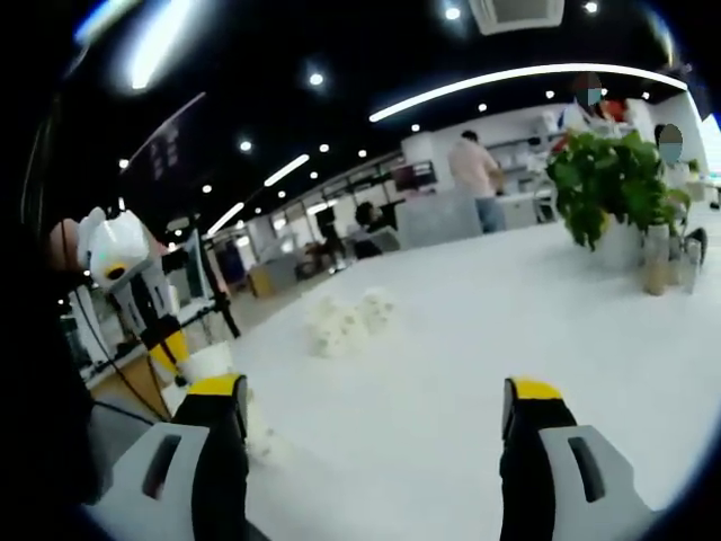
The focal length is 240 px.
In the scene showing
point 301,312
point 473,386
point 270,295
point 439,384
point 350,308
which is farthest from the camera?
point 270,295

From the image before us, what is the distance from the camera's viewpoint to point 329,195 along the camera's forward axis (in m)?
5.519

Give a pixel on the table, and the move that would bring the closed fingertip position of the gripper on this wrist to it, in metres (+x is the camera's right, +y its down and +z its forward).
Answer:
(473,338), offset (0.152, 0.049, 0.229)

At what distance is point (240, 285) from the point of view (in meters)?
5.139

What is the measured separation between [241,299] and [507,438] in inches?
237.35

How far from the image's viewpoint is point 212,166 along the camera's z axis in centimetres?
309.7

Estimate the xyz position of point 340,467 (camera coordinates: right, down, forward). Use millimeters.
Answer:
(-35, 208, 195)

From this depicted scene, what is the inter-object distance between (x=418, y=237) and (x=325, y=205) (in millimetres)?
4737

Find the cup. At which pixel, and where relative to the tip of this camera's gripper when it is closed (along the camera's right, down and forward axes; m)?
(210,362), offset (-0.171, 0.030, 0.055)

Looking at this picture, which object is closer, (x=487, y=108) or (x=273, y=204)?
(x=487, y=108)

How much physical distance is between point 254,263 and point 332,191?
8.455ft

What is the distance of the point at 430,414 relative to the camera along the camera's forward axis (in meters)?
0.241

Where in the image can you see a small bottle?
(656, 273)

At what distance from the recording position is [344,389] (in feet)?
1.103

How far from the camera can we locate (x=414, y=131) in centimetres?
450.8

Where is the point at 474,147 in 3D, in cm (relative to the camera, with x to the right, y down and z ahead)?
(105.6, -132.8, 207.6)

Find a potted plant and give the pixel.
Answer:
(603, 180)

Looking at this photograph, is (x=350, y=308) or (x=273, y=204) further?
(x=273, y=204)

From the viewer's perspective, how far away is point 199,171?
301.3cm

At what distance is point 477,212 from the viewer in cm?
106.5

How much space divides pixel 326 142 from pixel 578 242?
4.684m
